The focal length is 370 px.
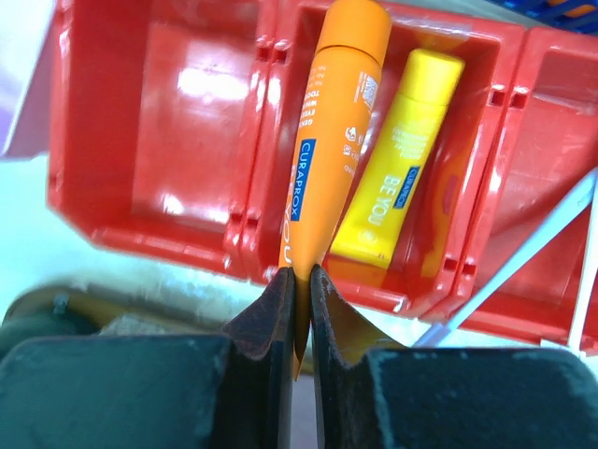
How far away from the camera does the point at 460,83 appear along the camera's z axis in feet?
0.689

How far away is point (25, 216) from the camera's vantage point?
1.001ft

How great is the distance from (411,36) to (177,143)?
0.179m

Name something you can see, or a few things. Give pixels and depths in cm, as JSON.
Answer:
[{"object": "red bin", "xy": [168, 122], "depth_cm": 27.4}, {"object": "orange toothpaste", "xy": [327, 140], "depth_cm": 13.9}, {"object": "white toothbrush", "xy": [519, 251], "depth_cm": 24.5}, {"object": "yellow toothpaste", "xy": [397, 159], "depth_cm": 21.9}]

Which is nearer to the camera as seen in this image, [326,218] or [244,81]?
[326,218]

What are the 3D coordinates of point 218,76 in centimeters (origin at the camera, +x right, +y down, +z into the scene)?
(-6.4, -11.1, 26.4)

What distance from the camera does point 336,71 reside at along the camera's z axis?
141mm

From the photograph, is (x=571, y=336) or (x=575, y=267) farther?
(x=575, y=267)

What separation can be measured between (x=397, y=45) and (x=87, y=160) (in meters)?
0.200

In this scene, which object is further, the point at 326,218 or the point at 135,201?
the point at 135,201

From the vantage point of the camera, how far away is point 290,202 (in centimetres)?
14.4

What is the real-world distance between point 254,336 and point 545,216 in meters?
0.261

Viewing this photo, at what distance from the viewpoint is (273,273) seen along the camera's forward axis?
0.226 meters

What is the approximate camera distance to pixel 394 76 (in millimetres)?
241

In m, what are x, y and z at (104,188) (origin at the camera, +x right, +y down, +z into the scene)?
(-0.140, -0.029, 0.252)

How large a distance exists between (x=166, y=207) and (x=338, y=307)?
0.227 meters

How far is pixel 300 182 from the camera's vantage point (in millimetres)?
140

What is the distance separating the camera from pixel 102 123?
0.773 feet
